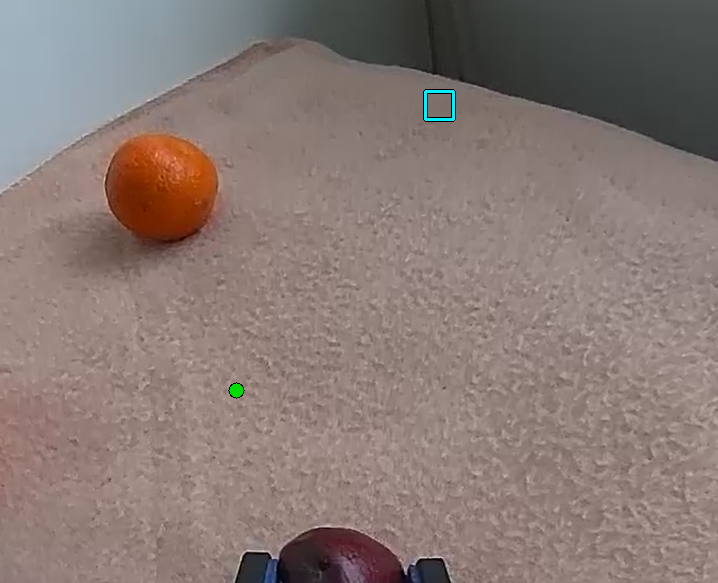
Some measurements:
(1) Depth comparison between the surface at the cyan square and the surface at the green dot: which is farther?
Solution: the surface at the cyan square
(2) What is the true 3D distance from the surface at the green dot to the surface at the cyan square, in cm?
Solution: about 14.6 centimeters
